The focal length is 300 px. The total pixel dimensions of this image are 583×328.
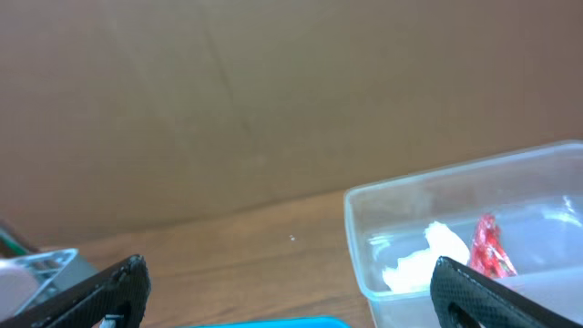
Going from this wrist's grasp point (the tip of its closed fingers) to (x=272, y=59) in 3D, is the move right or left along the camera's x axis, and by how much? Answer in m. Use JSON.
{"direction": "left", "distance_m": 0.027}

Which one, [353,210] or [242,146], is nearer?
[353,210]

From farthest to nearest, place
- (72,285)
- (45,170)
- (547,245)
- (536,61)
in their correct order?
(45,170) > (72,285) > (536,61) > (547,245)

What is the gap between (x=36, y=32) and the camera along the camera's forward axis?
499 millimetres

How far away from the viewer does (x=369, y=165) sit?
0.60 metres

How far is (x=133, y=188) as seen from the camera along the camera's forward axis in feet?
2.20

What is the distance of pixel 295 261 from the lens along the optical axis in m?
0.49

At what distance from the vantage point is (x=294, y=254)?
0.51 meters

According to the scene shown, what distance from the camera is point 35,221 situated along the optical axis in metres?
0.75

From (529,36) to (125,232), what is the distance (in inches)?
36.61

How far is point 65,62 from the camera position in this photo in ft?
1.72

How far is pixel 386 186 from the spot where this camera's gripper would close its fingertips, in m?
0.36

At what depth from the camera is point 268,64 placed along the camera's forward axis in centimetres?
50.3

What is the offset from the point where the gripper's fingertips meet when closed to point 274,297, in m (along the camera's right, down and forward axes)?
(-0.021, 0.170, 0.353)

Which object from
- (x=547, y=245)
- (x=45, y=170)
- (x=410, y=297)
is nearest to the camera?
(x=410, y=297)

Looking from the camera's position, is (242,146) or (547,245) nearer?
(547,245)

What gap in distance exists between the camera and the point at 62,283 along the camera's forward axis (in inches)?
20.25

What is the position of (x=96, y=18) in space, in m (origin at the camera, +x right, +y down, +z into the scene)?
(-0.317, -0.237, 0.480)

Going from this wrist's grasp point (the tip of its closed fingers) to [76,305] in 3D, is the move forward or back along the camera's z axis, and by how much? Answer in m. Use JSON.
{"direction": "back", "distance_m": 0.031}

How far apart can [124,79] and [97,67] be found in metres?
0.05

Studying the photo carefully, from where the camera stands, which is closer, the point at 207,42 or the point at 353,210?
the point at 353,210

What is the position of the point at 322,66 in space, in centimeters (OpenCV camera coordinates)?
(5.8, -16.4, 50.1)

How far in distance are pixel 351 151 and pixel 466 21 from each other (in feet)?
0.93

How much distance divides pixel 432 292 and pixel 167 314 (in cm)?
50.8

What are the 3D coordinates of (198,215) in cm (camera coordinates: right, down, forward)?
(-21.5, 12.5, 70.1)

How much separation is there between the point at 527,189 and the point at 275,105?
41.4 centimetres

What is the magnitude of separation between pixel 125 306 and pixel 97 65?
573 millimetres
